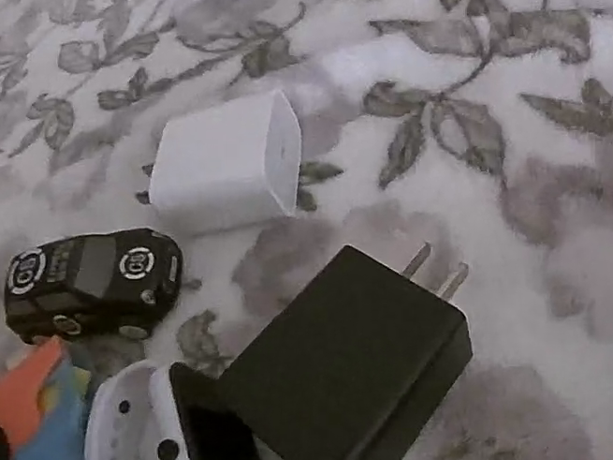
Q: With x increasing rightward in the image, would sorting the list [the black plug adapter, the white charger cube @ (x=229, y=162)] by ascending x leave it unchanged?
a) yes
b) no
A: b)
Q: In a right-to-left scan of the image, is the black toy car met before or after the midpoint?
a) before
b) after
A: b)
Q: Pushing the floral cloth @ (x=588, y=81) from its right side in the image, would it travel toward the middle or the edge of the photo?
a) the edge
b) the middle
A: b)
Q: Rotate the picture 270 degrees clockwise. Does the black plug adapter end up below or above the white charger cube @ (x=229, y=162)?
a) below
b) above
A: b)
